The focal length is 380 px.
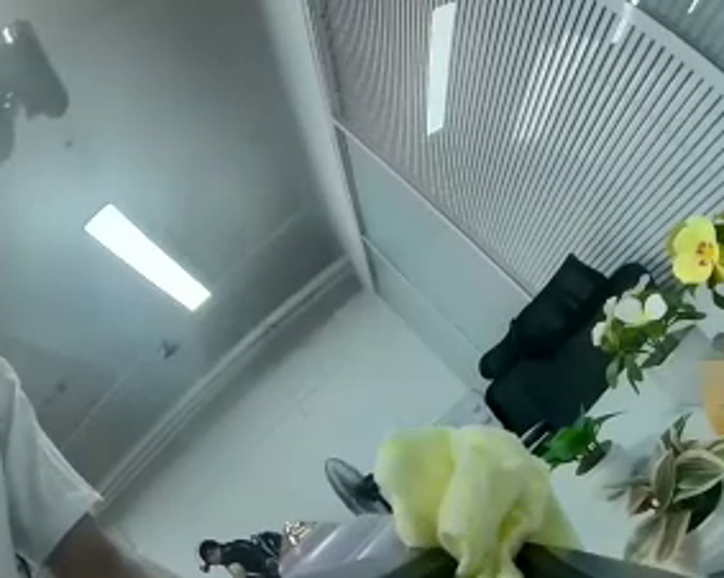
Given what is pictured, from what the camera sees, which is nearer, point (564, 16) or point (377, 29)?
point (564, 16)

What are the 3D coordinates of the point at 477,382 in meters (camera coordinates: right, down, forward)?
(0.964, 0.797, 3.147)

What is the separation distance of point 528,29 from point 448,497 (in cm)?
99.5

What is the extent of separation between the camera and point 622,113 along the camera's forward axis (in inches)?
26.58

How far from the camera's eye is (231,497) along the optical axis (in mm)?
3454

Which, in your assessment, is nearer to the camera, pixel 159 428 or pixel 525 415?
pixel 525 415

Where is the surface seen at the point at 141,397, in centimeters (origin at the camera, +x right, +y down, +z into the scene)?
(-217.8, 96.3, 367.3)

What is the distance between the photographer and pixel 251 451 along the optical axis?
362.1cm

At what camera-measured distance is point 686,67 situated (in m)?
0.495

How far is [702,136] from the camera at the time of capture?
53.7 centimetres

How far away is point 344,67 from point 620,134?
4.272ft

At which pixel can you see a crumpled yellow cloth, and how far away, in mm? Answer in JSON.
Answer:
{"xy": [479, 574], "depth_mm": 82}

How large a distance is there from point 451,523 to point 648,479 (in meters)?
0.164

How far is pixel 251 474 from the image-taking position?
11.536ft

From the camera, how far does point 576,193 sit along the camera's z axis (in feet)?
3.069

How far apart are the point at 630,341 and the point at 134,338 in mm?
3645

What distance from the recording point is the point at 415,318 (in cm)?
346.9

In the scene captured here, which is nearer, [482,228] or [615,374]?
[615,374]
